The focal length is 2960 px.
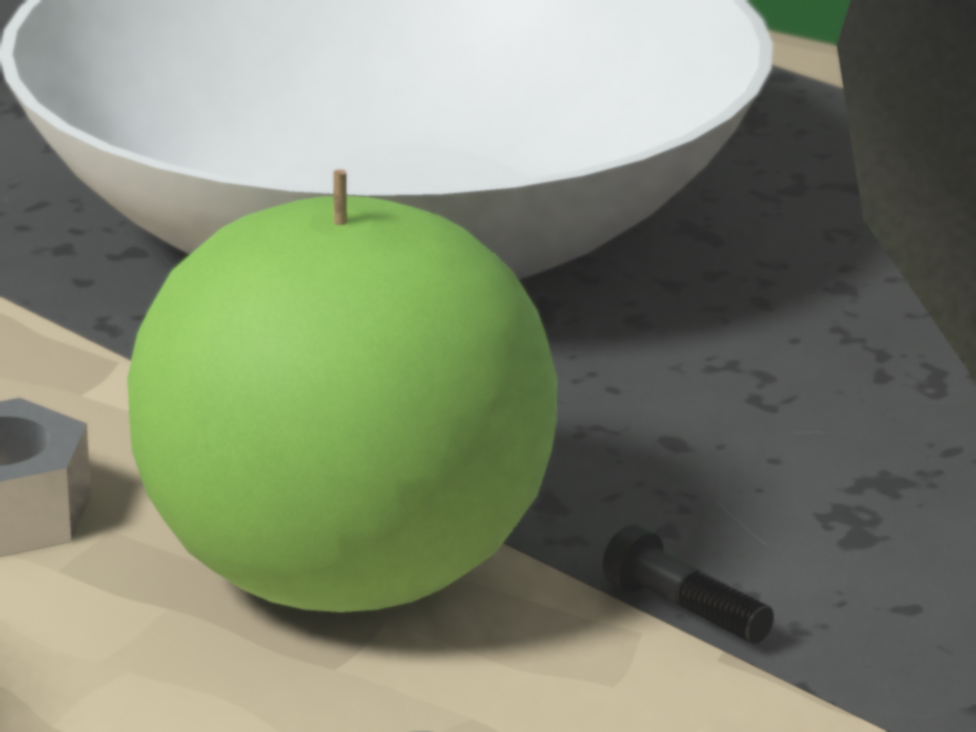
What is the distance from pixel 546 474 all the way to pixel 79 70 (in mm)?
184

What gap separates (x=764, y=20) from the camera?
126.4 cm

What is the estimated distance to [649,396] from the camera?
64.5cm

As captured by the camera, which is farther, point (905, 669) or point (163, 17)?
point (163, 17)

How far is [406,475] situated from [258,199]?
120mm

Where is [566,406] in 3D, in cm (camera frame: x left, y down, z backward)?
(-1.7, 0.9, -64.1)

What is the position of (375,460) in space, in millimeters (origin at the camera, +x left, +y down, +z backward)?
(20, 17, -524)

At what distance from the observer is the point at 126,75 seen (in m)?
0.739

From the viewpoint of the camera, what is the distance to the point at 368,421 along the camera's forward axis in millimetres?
522

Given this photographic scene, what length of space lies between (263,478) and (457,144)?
0.801ft

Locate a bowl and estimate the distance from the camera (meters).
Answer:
(391, 108), 0.767 meters

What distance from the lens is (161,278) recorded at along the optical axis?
69.4cm

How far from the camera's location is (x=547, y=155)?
2.451ft

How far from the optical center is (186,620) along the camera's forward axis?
56.4cm

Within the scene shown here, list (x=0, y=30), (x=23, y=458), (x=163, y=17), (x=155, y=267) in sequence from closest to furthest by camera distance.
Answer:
1. (x=23, y=458)
2. (x=155, y=267)
3. (x=163, y=17)
4. (x=0, y=30)

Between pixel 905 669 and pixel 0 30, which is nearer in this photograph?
pixel 905 669

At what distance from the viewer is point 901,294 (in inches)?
27.21

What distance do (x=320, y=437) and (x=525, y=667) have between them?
0.063 metres
